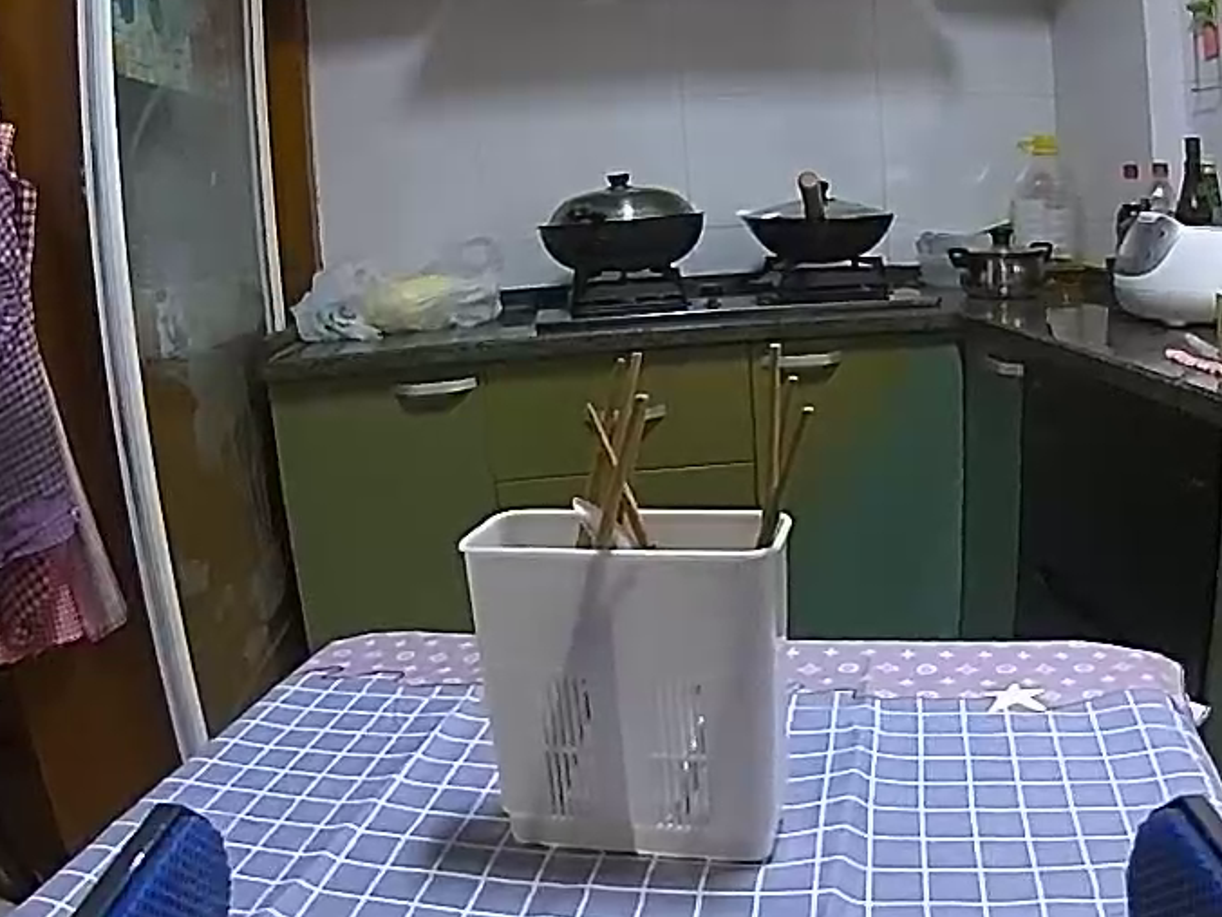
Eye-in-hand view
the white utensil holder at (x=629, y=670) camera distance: 49.4 cm.
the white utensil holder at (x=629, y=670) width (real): 14.0 cm.
